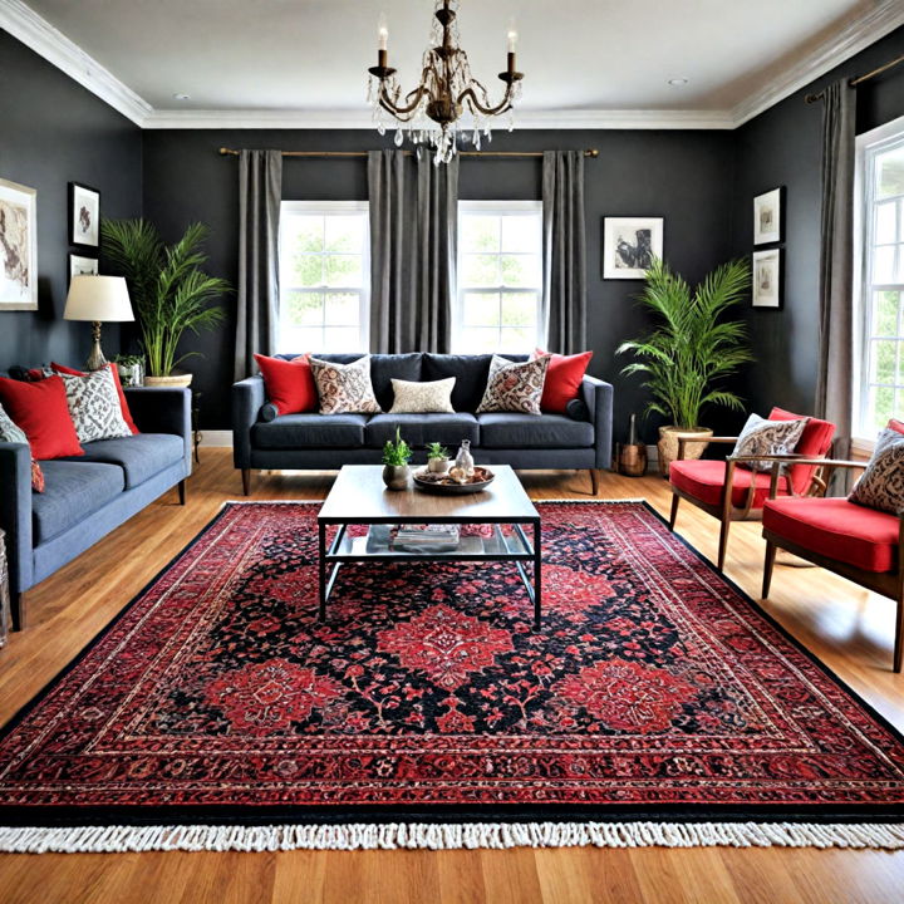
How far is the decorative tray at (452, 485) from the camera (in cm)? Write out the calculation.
Edge pixels: (412, 478), (494, 478)
Actual span ~ 36.0 cm
Apparent span = 494 - 412 = 82 px
Focal length ~ 870 px
Distance from the camera = focal length * actual span / apparent span = 870 * 36.0 / 82 = 382.0 cm
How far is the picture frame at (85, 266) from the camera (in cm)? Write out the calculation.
Edge pixels: (68, 266), (98, 266)
Actual span ~ 20.8 cm
Apparent span = 98 - 68 = 30 px
Distance from the camera = focal length * actual span / apparent span = 870 * 20.8 / 30 = 603.2 cm
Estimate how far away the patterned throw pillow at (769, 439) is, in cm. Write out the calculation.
Edge pixels: (732, 454), (806, 418)
Actual span ~ 40.6 cm
Apparent span = sqrt((806 - 732)**2 + (454 - 418)**2) = 82 px
Distance from the camera = focal length * actual span / apparent span = 870 * 40.6 / 82 = 430.8 cm
